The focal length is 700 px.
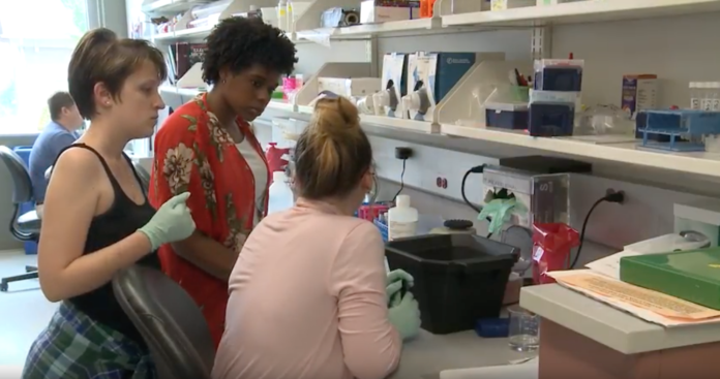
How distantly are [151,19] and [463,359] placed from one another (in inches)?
166

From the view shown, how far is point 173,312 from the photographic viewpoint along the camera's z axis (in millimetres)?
1261

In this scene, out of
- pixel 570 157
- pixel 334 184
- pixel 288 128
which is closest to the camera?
pixel 334 184

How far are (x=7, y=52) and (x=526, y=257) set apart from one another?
4.88 metres

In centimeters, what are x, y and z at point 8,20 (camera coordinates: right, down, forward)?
(-269, -130, 534)

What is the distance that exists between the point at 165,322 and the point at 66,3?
518cm

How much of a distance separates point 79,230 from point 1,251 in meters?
4.69

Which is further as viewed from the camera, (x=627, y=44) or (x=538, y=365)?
(x=627, y=44)

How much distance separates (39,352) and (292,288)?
577 mm

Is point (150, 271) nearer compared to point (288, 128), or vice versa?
point (150, 271)

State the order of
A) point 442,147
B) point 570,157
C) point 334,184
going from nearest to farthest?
point 334,184 → point 570,157 → point 442,147

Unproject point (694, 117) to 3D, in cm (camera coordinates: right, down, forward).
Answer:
(57, -12, 119)

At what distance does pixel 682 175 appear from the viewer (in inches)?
60.4

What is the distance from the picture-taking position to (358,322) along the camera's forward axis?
114 cm

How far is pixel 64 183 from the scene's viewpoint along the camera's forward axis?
1293mm

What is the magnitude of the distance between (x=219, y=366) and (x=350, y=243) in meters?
0.38

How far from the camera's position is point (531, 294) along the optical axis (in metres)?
1.10

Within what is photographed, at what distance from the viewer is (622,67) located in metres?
1.66

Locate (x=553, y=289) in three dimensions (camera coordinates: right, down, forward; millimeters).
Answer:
(311, 161, 1118)

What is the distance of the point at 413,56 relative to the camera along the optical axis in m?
1.99

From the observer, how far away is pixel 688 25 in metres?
1.47

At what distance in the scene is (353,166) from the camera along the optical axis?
121 cm

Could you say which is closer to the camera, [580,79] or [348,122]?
[348,122]
